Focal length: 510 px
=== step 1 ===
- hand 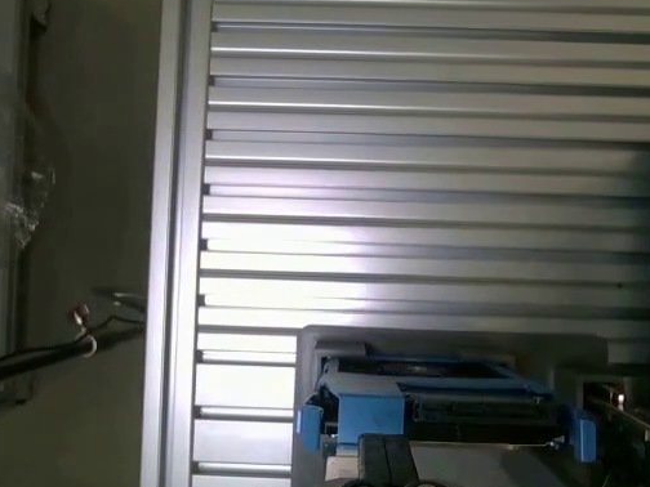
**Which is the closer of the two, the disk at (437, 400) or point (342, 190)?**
disk at (437, 400)

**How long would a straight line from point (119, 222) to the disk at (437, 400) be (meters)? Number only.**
1.148

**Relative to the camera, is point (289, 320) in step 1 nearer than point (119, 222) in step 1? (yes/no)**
yes

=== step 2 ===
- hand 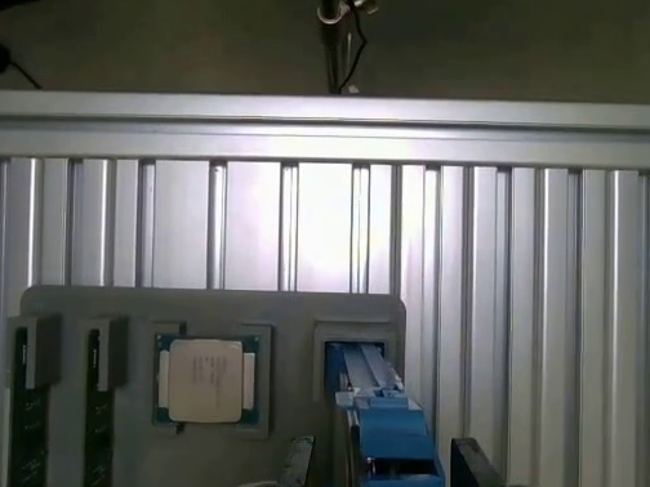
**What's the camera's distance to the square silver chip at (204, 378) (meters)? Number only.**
0.254

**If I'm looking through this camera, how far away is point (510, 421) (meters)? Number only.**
0.270

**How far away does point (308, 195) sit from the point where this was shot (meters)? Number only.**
0.280

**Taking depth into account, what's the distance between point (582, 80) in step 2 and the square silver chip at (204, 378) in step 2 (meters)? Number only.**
1.144

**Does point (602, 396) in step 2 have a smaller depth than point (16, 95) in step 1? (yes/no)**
yes

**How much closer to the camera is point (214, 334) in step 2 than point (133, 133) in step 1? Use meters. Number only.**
0.961

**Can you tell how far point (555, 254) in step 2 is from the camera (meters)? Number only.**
0.276

